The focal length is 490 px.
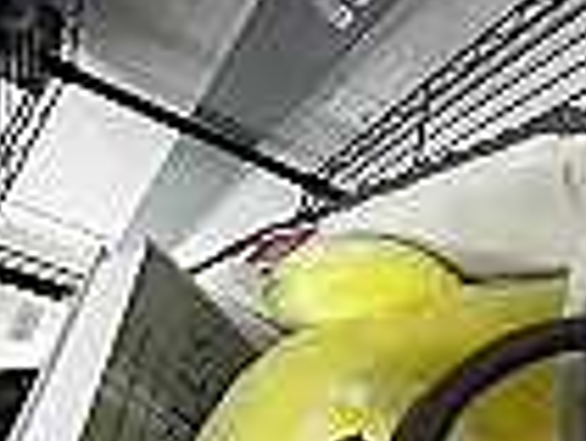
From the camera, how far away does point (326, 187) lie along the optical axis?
862 millimetres

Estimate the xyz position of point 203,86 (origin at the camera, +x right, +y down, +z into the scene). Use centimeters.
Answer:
(-14.5, -21.7, 79.4)

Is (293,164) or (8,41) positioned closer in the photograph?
(8,41)

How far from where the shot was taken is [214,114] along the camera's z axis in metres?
0.822

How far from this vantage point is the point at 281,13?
1.926 ft

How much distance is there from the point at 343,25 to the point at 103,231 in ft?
3.757

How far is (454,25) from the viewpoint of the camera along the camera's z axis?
58.4 centimetres

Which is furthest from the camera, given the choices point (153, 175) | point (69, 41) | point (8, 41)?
point (153, 175)

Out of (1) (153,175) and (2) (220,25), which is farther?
(1) (153,175)

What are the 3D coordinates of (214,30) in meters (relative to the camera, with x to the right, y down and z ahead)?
(-0.109, -0.266, 0.685)

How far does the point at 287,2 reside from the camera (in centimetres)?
56.8

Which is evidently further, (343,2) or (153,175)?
(153,175)

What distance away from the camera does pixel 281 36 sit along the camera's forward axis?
0.620m

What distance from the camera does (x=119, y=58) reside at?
2.587ft

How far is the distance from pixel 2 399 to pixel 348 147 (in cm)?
60.4

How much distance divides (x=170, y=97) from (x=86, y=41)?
0.500 ft

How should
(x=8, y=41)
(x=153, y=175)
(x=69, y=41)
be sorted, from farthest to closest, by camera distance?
1. (x=153, y=175)
2. (x=69, y=41)
3. (x=8, y=41)

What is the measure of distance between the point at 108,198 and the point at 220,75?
658 millimetres

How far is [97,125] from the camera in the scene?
0.968 m

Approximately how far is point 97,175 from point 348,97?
697 mm

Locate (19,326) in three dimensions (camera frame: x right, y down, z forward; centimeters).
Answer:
(-157.9, 61.3, 279.7)

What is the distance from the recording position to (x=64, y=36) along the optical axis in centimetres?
71.3

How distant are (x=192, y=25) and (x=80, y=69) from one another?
0.656ft
